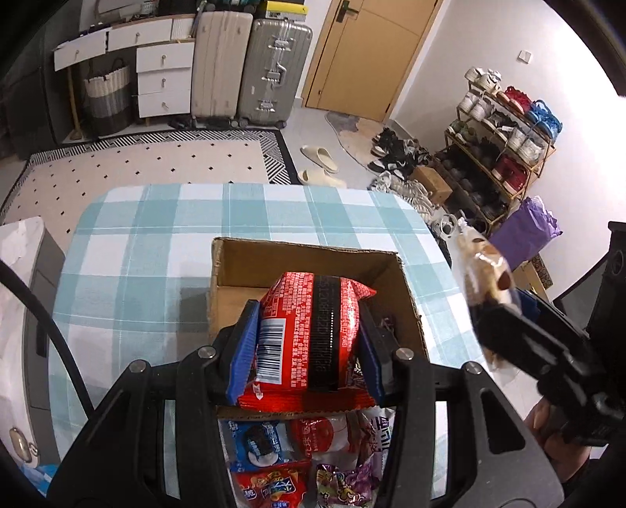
Looking at this photo, is the open cardboard box @ (235, 265) or the checked tablecloth @ (149, 250) farther from where the picture was taken? -> checked tablecloth
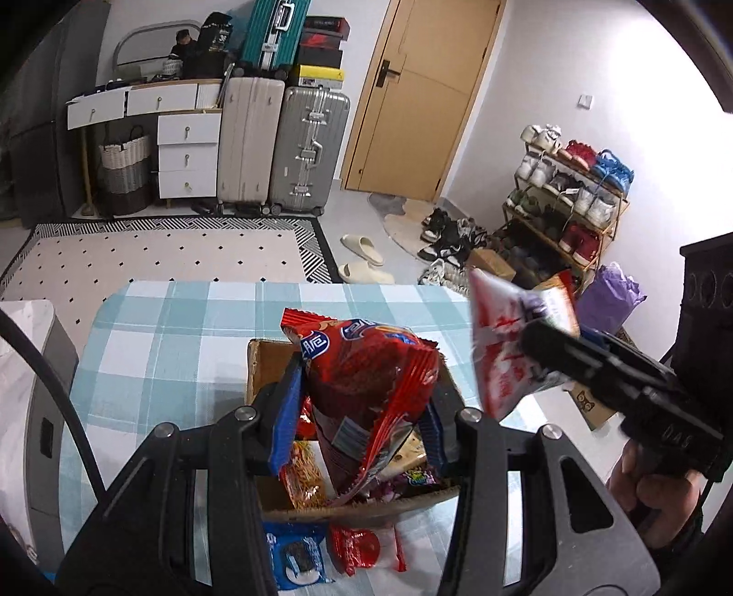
Looking at this photo, is the open cardboard box @ (263, 362) or the blue checked cloth @ (183, 330) farther from where the picture was taken? -> blue checked cloth
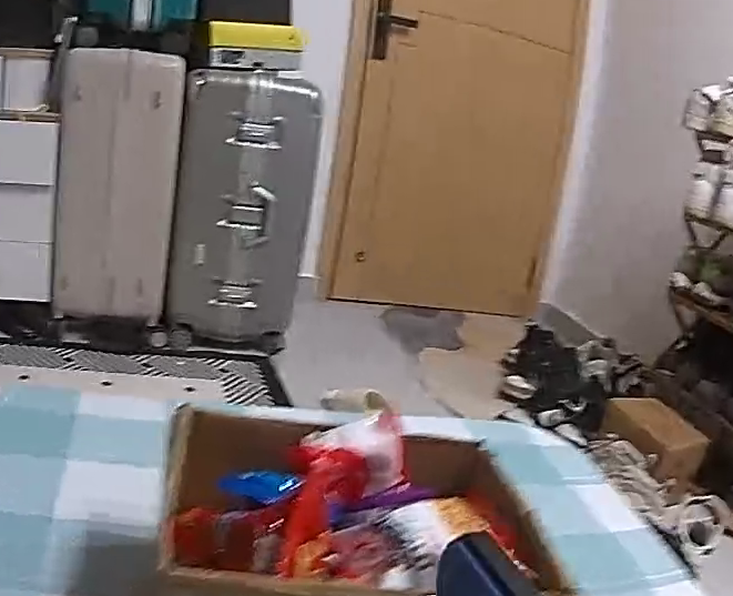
Looking at this photo, is the point at (213, 26) or the snack packets @ (325, 526) farther from where the picture was taken? -> point at (213, 26)
